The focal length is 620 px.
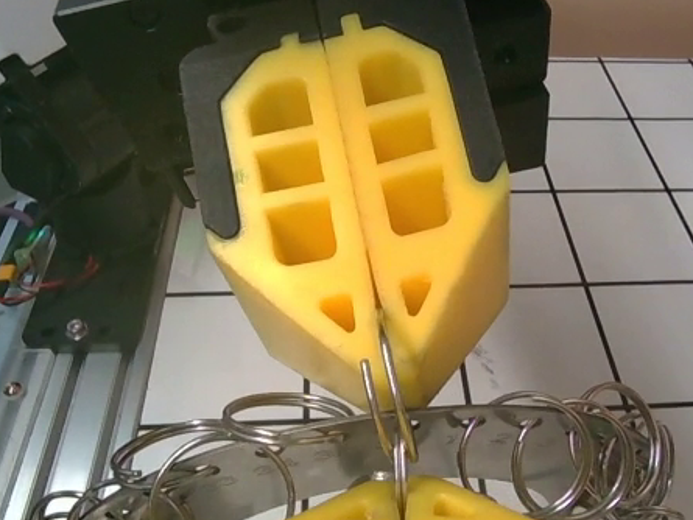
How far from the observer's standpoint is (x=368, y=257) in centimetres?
9.7

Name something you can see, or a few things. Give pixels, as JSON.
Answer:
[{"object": "keyring", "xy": [302, 464]}]

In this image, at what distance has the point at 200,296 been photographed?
0.432 m

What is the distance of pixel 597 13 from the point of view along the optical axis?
0.655 meters

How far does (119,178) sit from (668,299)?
0.383 metres

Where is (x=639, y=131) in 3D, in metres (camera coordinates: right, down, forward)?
(0.272, -0.120, 0.557)

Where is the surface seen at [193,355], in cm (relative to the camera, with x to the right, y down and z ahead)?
(-9.7, 6.2, 39.9)

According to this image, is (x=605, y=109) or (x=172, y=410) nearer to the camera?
(x=172, y=410)

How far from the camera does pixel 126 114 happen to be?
141 millimetres

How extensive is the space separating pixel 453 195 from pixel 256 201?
32 mm

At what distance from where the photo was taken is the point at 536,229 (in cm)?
47.3

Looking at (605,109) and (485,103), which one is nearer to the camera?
(485,103)

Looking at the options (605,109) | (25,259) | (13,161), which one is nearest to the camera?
(13,161)

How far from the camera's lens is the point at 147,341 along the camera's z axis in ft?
1.338

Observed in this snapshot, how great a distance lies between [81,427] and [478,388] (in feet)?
0.788

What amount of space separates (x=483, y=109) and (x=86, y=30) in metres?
0.080

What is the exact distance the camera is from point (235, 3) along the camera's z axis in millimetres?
126

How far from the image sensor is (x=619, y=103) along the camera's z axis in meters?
0.587
